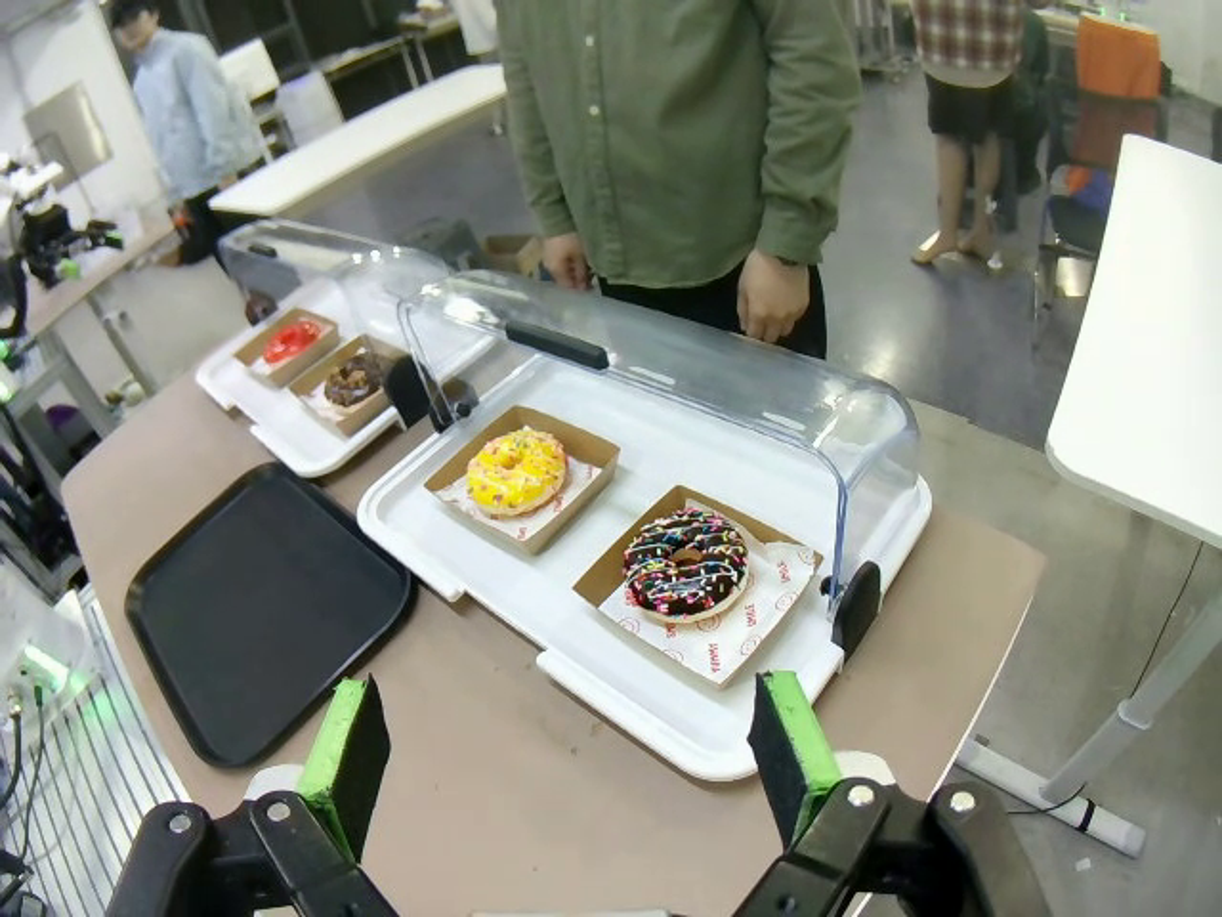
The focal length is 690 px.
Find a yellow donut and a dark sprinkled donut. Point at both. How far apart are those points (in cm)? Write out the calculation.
Yellow donut: pixel (516, 472), depth ~ 61.1 cm
Dark sprinkled donut: pixel (684, 564), depth ~ 50.2 cm
Gap across the image ~ 15.4 cm
Depth gap = 61.1 - 50.2 = 10.9 cm
Straight-line distance = sqrt(gap across the image**2 + depth gap**2) = sqrt(15.4**2 + 10.9**2) = 18.9 cm
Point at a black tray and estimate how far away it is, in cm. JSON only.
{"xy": [264, 600], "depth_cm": 61.1}
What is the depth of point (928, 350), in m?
2.00
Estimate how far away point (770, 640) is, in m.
0.47
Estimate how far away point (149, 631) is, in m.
0.61
